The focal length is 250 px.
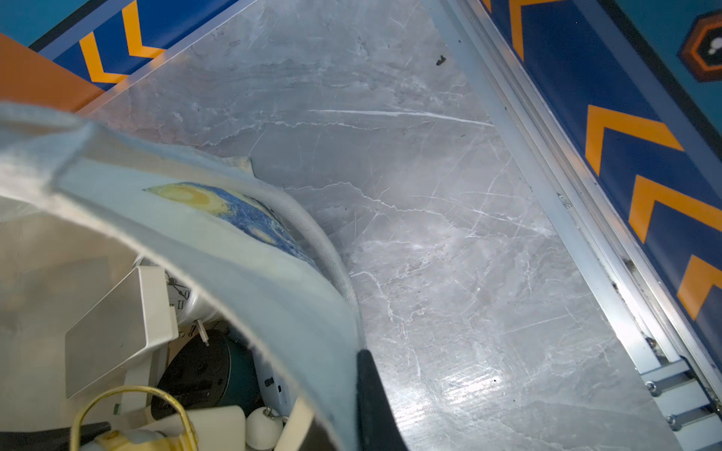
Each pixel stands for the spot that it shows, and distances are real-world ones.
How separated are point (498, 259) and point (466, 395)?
13.9 centimetres

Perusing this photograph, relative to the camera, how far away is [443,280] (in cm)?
28.5

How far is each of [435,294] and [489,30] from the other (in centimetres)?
34.2

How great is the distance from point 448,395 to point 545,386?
0.311 feet

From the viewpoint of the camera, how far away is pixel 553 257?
266mm

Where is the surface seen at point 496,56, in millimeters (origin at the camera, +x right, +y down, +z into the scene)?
(189, -206, 336)

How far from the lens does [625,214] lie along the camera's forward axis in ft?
0.95

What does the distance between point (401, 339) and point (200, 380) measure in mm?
215

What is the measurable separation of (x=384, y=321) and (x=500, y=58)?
0.35 meters

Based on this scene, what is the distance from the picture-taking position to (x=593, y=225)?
28.3cm

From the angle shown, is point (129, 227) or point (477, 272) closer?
point (129, 227)

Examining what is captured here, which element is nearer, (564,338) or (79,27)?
(564,338)

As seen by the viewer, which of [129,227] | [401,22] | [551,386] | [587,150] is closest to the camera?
[129,227]

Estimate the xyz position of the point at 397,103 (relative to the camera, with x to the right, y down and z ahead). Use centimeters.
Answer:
(5.4, -14.2, 32.2)

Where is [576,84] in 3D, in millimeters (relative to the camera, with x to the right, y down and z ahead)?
(247, -144, 281)

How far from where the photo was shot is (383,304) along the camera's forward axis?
0.970 feet

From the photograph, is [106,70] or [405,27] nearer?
[405,27]

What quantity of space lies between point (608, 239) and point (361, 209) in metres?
0.28

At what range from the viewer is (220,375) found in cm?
25.5

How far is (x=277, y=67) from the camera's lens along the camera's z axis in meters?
0.37

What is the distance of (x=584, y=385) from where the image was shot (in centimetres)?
24.8

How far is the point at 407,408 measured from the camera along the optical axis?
278mm

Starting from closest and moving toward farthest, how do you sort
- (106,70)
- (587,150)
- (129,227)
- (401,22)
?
(129,227), (587,150), (401,22), (106,70)
